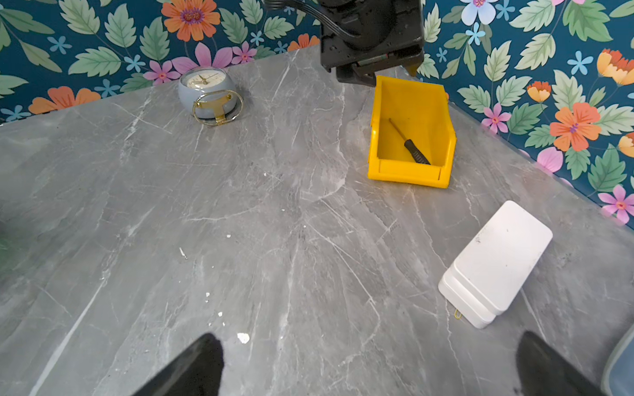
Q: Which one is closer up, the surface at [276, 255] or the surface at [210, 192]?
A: The surface at [276, 255]
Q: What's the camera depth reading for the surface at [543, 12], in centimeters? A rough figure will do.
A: 40 centimeters
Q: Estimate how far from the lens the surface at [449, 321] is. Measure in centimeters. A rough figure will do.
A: 33 centimeters
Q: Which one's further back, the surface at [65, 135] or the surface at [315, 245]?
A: The surface at [65, 135]
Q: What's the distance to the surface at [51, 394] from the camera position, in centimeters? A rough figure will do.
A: 31 centimeters
